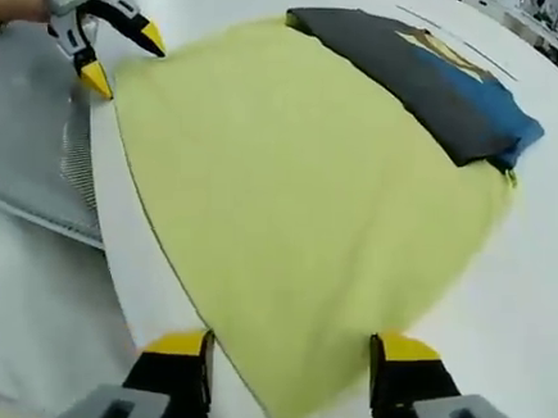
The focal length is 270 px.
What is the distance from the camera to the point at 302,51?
256 millimetres

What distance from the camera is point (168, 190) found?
0.547 feet

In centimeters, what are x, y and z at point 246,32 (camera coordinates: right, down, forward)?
(-4.2, -22.3, 28.9)

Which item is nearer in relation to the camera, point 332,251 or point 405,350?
point 405,350

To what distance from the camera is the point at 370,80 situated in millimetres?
228

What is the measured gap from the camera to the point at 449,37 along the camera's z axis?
1.104ft

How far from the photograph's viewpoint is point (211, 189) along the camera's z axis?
16.6cm

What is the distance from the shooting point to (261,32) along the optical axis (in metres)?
0.287

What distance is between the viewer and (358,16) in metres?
0.324

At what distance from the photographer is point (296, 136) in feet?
0.615

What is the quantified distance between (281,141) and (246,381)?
0.492 ft

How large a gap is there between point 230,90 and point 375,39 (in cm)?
20.5

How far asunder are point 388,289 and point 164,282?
120 millimetres

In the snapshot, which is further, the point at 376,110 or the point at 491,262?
the point at 376,110

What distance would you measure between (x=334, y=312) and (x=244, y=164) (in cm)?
10.7

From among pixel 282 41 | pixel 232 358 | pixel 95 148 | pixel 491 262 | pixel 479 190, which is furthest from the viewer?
pixel 282 41

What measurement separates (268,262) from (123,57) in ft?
1.174

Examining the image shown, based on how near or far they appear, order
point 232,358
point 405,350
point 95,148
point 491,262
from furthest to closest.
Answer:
point 95,148
point 491,262
point 232,358
point 405,350

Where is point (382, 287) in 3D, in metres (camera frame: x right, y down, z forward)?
(0.054, 0.041, 0.131)

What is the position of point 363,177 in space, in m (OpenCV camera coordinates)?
(0.054, -0.020, 0.168)

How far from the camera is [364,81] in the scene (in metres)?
0.227

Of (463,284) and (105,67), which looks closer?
(463,284)
